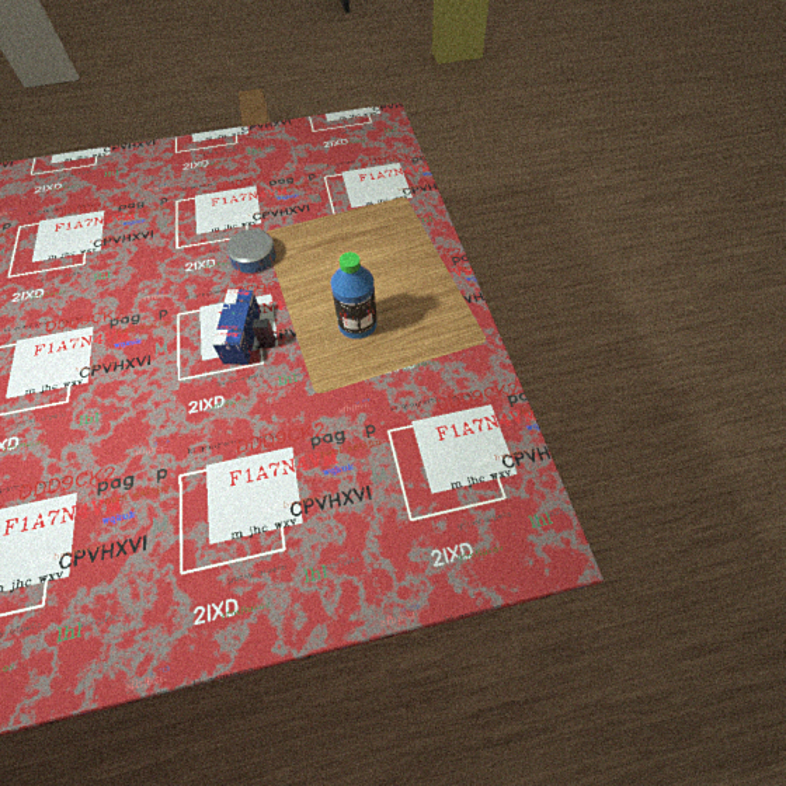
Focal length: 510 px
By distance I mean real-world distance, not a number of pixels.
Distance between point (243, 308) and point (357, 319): 18.5 centimeters
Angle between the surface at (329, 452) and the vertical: 90°
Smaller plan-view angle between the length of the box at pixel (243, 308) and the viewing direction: 5°
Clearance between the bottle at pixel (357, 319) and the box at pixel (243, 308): 13.7 centimeters
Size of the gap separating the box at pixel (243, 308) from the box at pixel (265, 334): 1.2 centimeters
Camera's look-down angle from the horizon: 59°
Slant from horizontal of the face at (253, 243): 0°
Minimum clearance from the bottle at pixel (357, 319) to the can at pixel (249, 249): 17.9 centimeters
